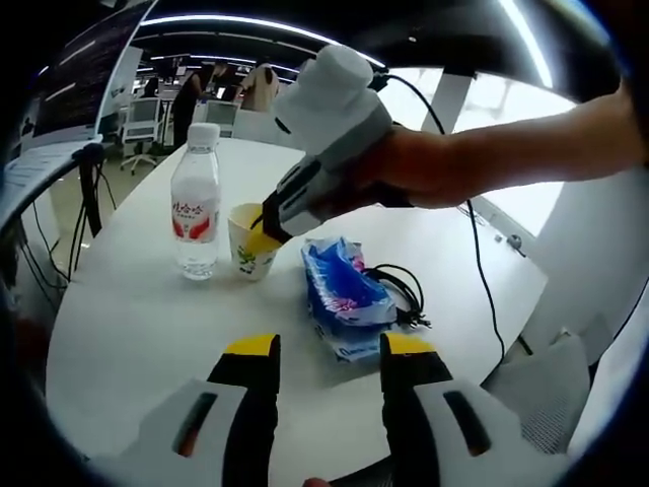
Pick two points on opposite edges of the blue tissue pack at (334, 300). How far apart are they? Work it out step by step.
Physical size ≈ 8.1 cm
Opposite edges: (312, 315), (371, 279)
Size in the image = √((371 - 312)² + (315 - 279)²) = 69 px
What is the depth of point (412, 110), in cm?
313.7
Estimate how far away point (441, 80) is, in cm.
239.8
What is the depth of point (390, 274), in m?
0.346
